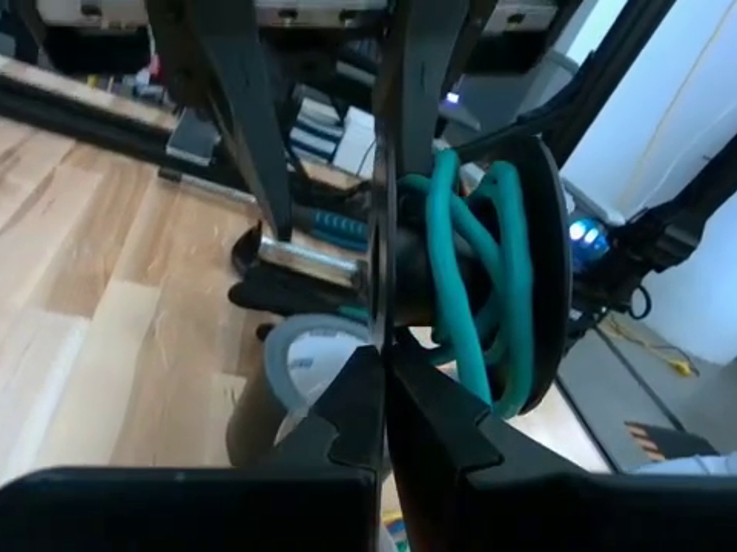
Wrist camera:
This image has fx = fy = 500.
How much distance separates the camera from the spot at (272, 204)?
(A) 260 millimetres (B) 131 millimetres
B
camera to the spot at (62, 313) distance pls
(A) 1410 millimetres (B) 674 millimetres (C) 322 millimetres
C
Compare the spot at (163, 259) with the spot at (426, 463): which one is closer to the camera?
(A) the spot at (426, 463) (B) the spot at (163, 259)
A
What depth would a depth sensor at the camera report for the spot at (197, 141)?
(A) 593 millimetres (B) 1285 millimetres (C) 126 millimetres (D) 274 millimetres
A
Quick one: the spot at (532, 120) or the spot at (502, 453), which is farther out from the camera?
(A) the spot at (502, 453) (B) the spot at (532, 120)
B
